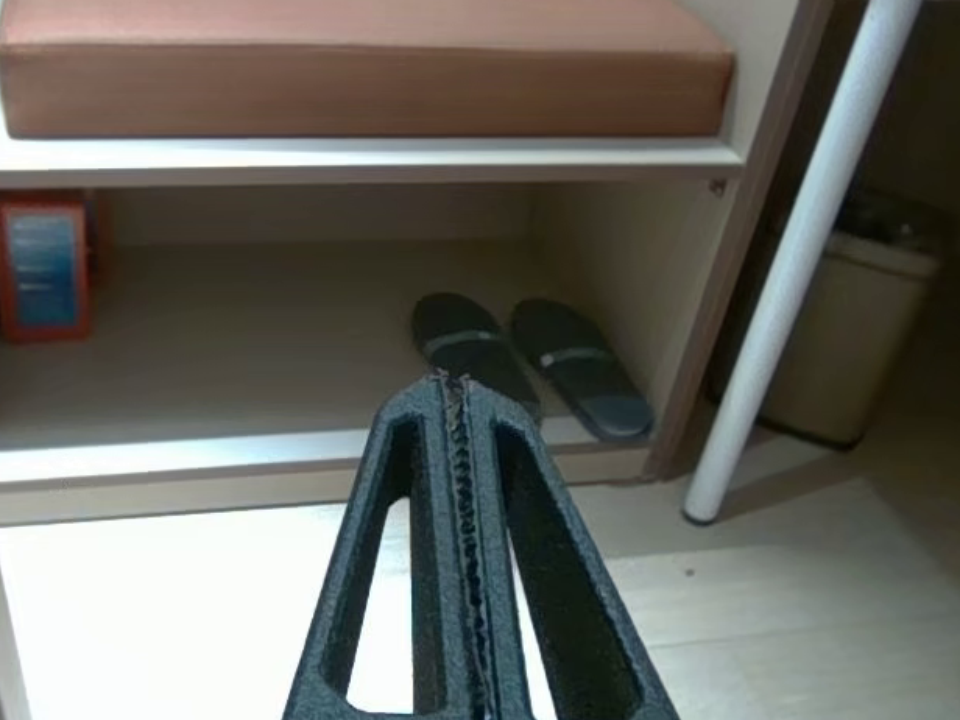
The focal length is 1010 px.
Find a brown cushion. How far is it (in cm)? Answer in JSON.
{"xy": [198, 24], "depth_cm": 90.4}
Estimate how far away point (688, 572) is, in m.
1.15
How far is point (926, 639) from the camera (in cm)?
109.2
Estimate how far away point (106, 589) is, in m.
1.05
